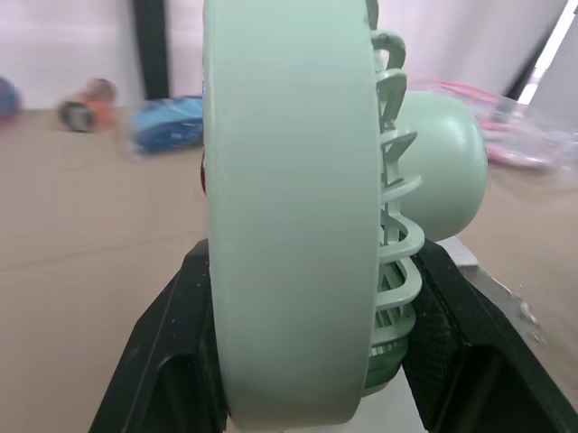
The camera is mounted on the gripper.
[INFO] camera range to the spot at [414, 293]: 64 mm
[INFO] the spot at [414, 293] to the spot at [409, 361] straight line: 17 mm
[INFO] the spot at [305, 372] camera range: 60 mm
